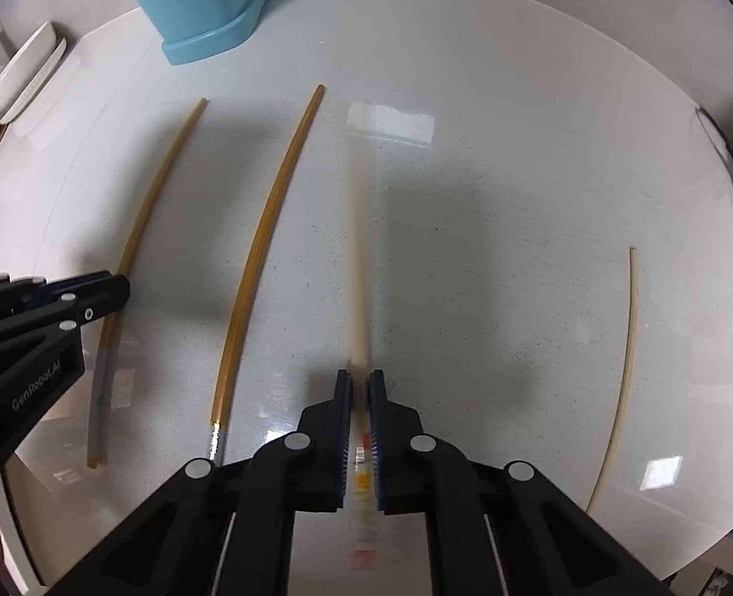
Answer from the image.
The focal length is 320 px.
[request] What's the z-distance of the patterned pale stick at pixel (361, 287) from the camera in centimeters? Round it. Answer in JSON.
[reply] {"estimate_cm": 13}
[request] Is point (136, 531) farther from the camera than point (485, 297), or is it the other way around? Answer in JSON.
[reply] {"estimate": "point (485, 297)"}
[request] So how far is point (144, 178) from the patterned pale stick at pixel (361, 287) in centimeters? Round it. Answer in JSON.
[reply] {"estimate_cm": 14}
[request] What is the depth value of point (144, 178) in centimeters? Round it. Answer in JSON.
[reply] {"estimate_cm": 14}
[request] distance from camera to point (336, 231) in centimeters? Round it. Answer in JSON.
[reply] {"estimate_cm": 13}
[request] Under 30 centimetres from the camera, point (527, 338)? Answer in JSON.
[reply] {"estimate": true}
